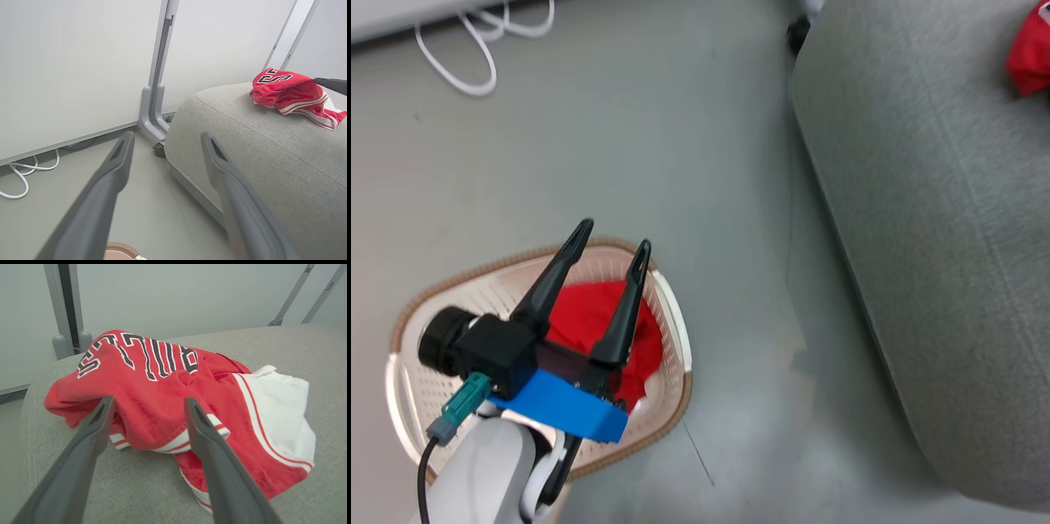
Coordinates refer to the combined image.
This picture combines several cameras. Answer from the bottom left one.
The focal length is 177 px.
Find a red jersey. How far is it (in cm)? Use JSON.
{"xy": [166, 383], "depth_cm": 15.6}
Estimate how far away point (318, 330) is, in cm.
50.0
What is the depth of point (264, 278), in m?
0.74
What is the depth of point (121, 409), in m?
0.12
